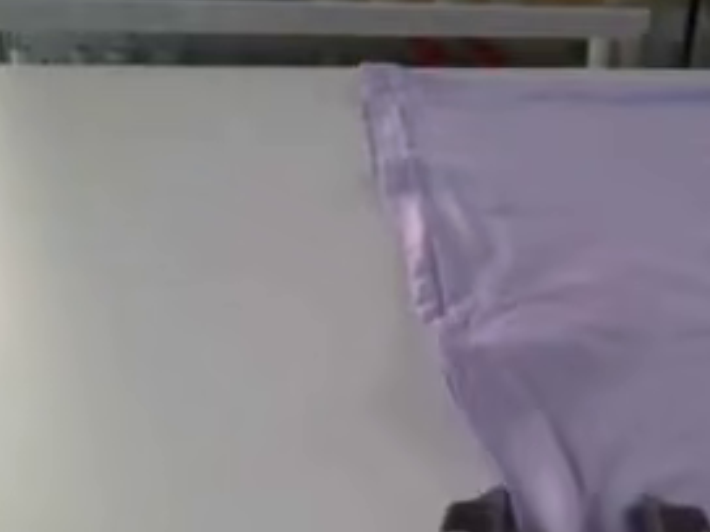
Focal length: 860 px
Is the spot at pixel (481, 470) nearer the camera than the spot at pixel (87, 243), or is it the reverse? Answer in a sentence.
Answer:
The spot at pixel (481, 470) is nearer the lens.
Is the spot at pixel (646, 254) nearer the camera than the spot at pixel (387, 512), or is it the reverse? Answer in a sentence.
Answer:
The spot at pixel (387, 512) is nearer the lens.
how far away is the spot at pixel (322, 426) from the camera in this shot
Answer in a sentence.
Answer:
It's 0.271 metres away.
